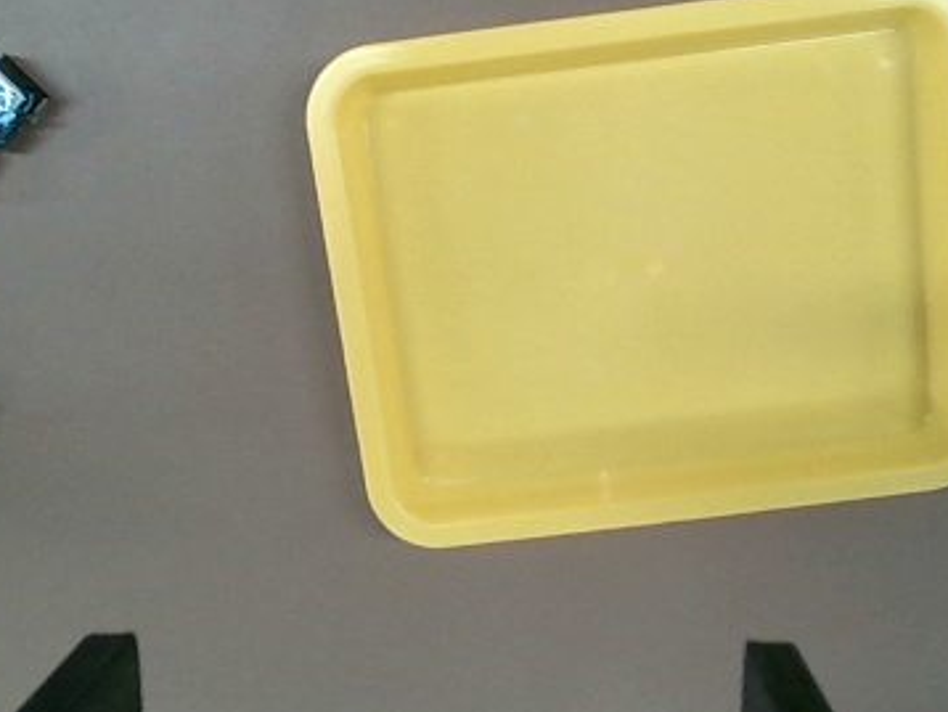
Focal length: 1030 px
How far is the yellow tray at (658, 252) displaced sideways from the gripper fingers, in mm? Just about 87 millimeters to the right.
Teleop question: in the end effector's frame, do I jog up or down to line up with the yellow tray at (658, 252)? It's up.
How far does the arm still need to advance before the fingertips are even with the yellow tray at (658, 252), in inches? 15.2 inches along the approach axis.
